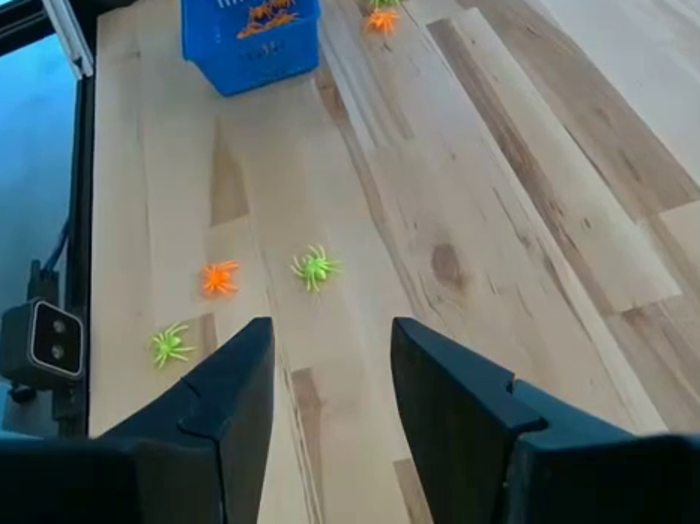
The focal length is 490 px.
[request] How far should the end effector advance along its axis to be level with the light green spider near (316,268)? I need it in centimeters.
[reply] Approximately 20.7 cm.
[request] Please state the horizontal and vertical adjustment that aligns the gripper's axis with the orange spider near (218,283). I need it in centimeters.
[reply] The alignment correction needed for the orange spider near (218,283) in the tool frame is 6.3 cm left and 8.3 cm down.
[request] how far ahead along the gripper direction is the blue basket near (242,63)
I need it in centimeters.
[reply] Roughly 33.3 cm.
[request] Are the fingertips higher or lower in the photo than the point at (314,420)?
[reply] In the photo, the fingertips appear higher than the point at (314,420).
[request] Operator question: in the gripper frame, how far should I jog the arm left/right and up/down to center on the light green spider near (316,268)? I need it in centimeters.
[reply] It's 0.4 cm right and 6.8 cm down in the gripper's frame.
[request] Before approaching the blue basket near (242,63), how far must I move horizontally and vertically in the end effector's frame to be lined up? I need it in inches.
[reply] To line the gripper up with the blue basket near (242,63) in its own frame, it should move 2.1 in left and 2.4 in up.
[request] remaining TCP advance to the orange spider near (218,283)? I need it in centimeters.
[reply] 21.6 cm from the fingertips.
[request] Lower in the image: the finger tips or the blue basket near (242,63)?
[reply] In the image, the finger tips appear lower than the blue basket near (242,63).
